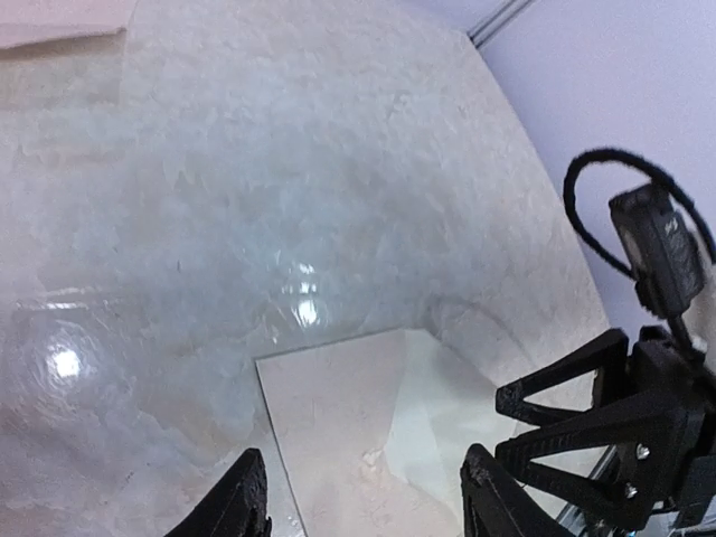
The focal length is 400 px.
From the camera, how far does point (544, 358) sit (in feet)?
1.214

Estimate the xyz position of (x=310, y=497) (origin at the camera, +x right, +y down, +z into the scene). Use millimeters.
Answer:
(-27, 129, 197)

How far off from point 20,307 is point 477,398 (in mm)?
315

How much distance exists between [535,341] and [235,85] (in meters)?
0.364

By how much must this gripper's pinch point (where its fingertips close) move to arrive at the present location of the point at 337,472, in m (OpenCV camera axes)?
(-0.014, 0.069, 0.117)

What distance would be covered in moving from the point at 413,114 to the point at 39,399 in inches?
15.97

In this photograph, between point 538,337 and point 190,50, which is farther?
point 538,337

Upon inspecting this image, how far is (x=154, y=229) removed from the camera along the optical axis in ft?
0.674

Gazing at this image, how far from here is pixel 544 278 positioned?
16.83 inches

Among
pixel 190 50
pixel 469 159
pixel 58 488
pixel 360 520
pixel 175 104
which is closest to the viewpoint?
pixel 58 488

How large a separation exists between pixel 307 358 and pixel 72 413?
0.137 metres

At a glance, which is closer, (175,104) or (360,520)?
(360,520)

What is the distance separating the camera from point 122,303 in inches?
7.14

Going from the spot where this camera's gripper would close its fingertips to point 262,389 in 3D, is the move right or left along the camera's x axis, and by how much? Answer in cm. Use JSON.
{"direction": "left", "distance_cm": 5.5}

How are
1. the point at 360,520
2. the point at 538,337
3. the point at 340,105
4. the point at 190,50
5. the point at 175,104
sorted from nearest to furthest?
the point at 360,520
the point at 175,104
the point at 190,50
the point at 340,105
the point at 538,337

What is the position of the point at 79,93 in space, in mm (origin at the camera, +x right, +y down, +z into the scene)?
(-187, -118, 201)

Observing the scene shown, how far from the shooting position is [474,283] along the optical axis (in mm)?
347

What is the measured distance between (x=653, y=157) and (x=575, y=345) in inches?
13.15

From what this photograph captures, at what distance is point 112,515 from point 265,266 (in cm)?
16.7

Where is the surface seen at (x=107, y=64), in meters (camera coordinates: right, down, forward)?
(-0.182, -0.148, 0.220)

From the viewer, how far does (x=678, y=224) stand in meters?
0.119

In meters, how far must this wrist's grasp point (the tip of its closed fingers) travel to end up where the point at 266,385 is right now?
0.128

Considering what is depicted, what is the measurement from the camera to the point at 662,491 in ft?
0.358

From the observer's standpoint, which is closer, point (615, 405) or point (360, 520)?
point (615, 405)

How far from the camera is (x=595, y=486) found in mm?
134

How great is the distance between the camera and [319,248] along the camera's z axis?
26.6 cm

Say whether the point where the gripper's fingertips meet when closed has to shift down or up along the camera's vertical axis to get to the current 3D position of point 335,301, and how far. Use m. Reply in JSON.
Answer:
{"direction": "up", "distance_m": 0.030}
